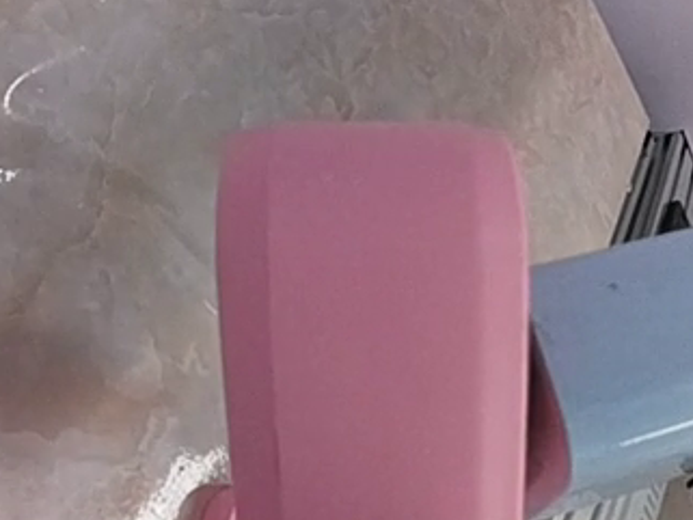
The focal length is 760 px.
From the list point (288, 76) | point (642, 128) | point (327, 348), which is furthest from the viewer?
point (642, 128)

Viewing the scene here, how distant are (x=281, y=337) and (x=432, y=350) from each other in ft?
0.047

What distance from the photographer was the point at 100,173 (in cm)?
25.2

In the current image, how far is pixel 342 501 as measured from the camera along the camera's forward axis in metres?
0.073

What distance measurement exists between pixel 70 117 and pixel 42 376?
0.088 meters

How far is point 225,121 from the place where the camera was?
29.8 centimetres

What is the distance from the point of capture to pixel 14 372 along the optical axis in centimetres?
21.7

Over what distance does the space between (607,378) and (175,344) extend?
0.673 feet

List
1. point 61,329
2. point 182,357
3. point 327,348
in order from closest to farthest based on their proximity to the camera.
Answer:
point 327,348 → point 61,329 → point 182,357

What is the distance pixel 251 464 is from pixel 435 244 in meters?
0.028

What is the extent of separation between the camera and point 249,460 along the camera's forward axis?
0.073 metres

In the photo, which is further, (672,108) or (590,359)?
(672,108)

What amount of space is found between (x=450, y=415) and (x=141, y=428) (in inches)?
7.71

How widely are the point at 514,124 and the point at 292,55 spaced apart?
0.187m

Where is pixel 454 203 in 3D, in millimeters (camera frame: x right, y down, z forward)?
(10, -5, 72)

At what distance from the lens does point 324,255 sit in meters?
0.071

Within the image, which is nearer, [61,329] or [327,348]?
[327,348]

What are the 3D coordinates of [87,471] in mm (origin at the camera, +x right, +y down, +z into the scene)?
(-83, 68, 229)

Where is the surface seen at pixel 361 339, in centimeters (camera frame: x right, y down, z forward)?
(0.1, 0.7, 7.1)

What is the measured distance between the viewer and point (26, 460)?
21.4 cm

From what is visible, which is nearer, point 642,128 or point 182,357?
point 182,357

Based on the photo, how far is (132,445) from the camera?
243 millimetres

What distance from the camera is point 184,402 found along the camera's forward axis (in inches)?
10.27
